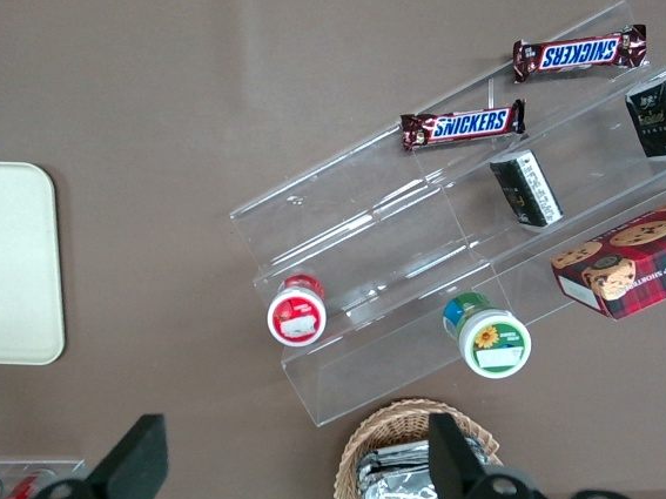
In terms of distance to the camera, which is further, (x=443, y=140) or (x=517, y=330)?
(x=443, y=140)

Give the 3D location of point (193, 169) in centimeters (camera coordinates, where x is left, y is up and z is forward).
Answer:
(17.0, 9.7, 57.0)

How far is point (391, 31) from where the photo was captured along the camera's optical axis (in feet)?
1.807

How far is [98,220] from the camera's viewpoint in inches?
22.78

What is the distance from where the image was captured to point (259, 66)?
1.821ft

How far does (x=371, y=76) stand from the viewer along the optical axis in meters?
0.558

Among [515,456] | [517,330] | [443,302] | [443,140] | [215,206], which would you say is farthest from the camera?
[515,456]

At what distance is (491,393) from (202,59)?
55.4cm

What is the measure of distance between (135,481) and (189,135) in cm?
50.2

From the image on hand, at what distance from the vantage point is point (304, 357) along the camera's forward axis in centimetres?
54.3

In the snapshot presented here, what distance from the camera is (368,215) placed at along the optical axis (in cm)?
57.6

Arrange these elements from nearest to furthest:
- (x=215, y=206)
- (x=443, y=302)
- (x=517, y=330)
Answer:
1. (x=517, y=330)
2. (x=443, y=302)
3. (x=215, y=206)

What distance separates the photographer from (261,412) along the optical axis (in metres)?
0.616

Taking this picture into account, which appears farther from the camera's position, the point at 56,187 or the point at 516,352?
the point at 56,187

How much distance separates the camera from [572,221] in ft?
1.833

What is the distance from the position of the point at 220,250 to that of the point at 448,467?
50.2 centimetres

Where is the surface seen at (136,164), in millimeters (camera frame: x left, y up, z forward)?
(238, 103, 569)

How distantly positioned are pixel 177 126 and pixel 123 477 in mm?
511

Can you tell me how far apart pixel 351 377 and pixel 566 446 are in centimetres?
33.7

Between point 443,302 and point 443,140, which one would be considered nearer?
point 443,302

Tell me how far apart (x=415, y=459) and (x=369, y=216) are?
297 millimetres

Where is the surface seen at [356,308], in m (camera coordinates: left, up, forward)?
(-0.030, -0.075, 0.594)

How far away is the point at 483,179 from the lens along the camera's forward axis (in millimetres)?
574
